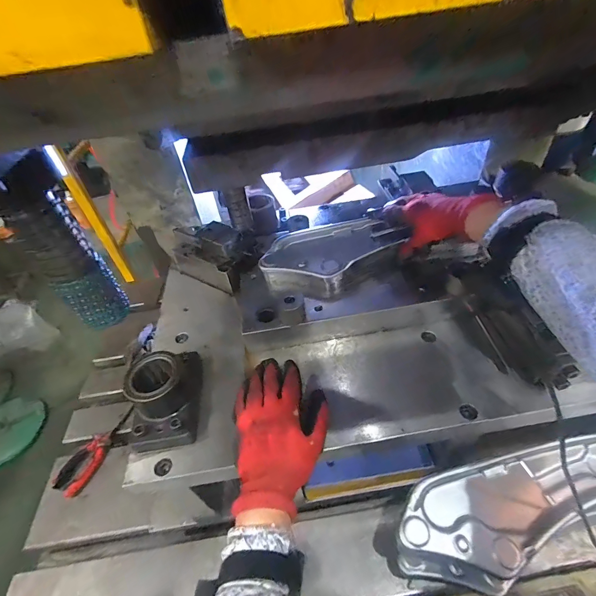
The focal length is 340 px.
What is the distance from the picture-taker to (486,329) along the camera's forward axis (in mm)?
508

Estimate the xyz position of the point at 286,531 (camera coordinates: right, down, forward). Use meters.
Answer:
(-0.011, 0.225, 0.325)

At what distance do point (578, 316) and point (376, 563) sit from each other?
0.46 metres

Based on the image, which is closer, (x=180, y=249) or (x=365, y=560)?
(x=365, y=560)

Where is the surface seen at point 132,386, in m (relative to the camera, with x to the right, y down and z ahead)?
(-0.201, 0.107, 0.409)

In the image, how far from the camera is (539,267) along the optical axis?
1.079ft

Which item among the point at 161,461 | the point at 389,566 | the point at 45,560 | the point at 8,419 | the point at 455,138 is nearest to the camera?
the point at 455,138

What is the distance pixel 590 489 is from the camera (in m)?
0.44

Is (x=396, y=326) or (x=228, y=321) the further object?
(x=228, y=321)

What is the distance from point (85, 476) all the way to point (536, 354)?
0.79 m

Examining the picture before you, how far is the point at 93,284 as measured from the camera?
0.30 meters

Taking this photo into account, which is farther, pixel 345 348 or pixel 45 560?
pixel 45 560

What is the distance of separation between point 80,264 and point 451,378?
0.47 metres

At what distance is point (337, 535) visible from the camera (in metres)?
0.54

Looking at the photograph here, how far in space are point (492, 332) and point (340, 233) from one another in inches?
11.12

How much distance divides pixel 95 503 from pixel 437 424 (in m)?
0.61

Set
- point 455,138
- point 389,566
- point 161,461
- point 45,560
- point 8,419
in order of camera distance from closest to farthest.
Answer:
point 455,138 < point 161,461 < point 389,566 < point 45,560 < point 8,419

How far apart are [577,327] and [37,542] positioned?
0.83 metres

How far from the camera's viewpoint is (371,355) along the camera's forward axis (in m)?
0.52

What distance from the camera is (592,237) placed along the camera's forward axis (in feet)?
1.00

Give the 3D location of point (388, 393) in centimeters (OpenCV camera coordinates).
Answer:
(13.4, 14.1, 49.8)

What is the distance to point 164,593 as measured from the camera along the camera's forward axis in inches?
19.72

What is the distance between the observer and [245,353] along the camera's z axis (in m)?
0.53
